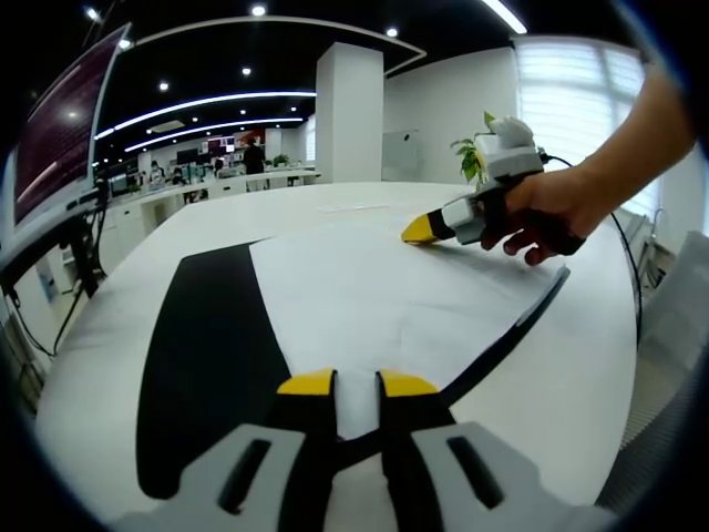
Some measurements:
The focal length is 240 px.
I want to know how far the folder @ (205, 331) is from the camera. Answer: 5.8 in.
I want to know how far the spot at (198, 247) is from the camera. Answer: 12.2 in.
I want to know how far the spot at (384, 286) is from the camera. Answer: 8.0 in.
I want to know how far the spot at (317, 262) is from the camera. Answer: 9.9 in.
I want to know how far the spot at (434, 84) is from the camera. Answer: 98.2 in.
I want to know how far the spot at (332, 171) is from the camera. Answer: 105.4 in.
